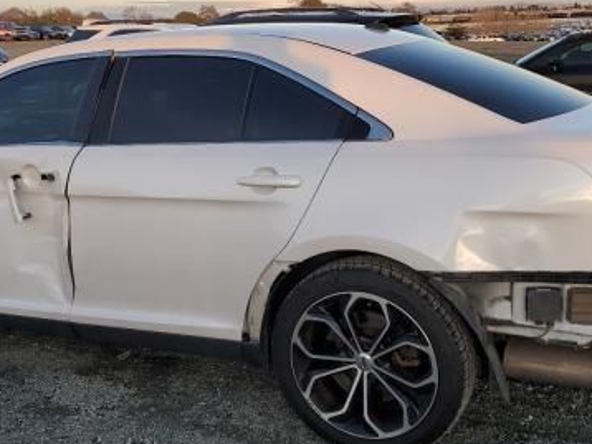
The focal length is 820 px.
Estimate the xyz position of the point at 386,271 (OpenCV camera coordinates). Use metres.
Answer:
(0.33, 0.19, 3.11)

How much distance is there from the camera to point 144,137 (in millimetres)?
3615

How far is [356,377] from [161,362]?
1.33 meters

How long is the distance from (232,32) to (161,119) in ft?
1.72

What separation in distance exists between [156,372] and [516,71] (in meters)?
2.26

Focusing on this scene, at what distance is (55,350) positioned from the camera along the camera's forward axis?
4395 mm

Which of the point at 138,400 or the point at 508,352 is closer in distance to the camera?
the point at 508,352

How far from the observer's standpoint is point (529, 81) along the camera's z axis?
3742mm

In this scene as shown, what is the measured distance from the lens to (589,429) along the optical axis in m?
3.50

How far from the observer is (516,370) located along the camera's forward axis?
3.13 m

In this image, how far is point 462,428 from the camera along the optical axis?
11.6 feet

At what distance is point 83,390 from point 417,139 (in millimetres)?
2028

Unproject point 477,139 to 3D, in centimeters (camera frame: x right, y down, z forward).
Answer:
(65, -30, 305)

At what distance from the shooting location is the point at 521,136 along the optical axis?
9.94 ft

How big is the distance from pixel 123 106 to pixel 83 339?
1.11 meters

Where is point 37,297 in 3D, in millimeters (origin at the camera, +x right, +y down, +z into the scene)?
(-1239, 364, 3858)

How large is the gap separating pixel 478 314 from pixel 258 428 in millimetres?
1104

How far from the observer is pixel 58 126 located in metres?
3.81

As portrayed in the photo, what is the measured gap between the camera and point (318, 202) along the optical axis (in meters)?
3.17

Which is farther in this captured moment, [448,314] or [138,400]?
[138,400]
